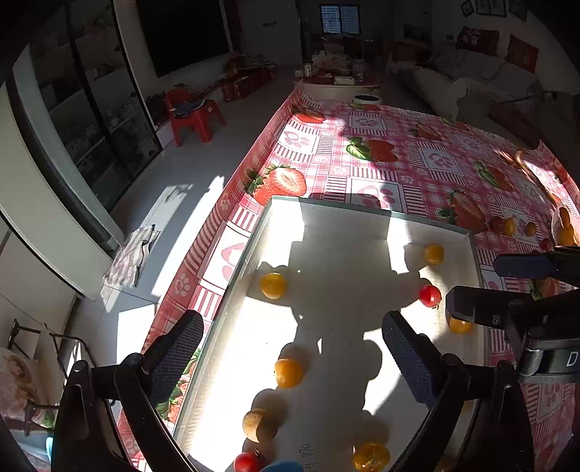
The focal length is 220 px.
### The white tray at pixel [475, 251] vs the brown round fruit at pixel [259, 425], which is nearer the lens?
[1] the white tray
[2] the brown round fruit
2

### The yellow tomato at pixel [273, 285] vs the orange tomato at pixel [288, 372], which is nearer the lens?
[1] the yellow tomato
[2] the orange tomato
2

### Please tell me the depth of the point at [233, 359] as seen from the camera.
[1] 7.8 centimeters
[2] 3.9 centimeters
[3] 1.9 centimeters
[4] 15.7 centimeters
4

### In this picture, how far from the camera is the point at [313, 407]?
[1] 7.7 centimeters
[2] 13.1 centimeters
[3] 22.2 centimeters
2

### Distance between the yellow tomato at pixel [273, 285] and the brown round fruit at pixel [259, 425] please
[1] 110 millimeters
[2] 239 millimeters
1

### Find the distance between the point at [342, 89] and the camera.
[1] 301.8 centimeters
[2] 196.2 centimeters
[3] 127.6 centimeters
3

